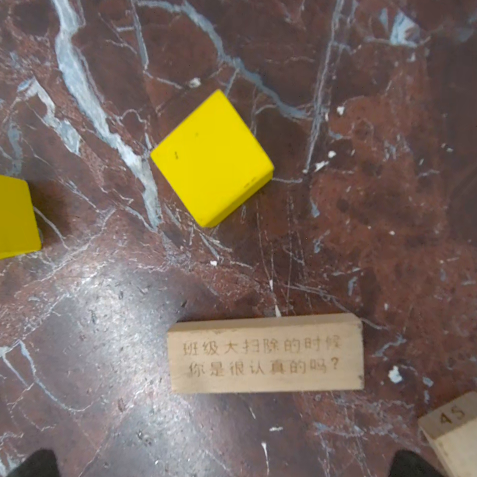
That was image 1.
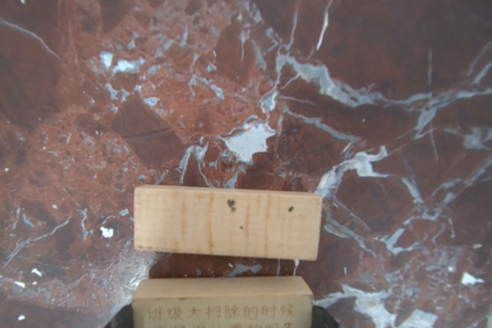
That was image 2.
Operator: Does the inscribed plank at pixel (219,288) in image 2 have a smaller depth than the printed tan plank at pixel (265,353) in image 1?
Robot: yes
